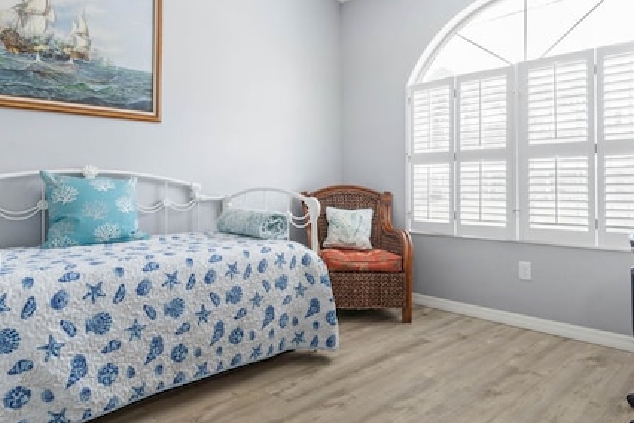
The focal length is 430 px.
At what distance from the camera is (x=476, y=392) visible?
1972 mm

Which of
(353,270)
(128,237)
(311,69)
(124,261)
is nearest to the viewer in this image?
(124,261)

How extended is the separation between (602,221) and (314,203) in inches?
63.0

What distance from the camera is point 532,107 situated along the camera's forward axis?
278 cm

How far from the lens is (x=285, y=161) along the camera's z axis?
3.34 metres

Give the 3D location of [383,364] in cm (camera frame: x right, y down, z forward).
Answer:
(32, 75, 224)

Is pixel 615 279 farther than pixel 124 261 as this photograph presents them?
Yes

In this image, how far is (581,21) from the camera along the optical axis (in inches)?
106

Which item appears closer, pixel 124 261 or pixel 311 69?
pixel 124 261

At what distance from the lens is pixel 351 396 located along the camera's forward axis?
1.89m

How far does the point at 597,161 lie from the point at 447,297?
1287 millimetres

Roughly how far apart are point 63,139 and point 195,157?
0.80m

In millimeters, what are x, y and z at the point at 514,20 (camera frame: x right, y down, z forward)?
(1304, -1283, 2935)

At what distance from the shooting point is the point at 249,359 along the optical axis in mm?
2037

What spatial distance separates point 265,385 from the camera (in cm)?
198

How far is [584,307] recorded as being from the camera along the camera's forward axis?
264 centimetres

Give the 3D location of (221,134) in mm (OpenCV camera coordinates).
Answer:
(-664, -528, 2898)

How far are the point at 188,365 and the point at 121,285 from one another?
0.47 m

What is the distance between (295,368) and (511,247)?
1.63 metres

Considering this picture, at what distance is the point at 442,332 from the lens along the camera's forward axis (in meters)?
2.74

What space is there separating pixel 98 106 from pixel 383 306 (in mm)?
2120

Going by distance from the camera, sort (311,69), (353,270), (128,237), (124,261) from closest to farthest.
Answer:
(124,261) → (128,237) → (353,270) → (311,69)

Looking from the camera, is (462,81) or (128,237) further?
(462,81)
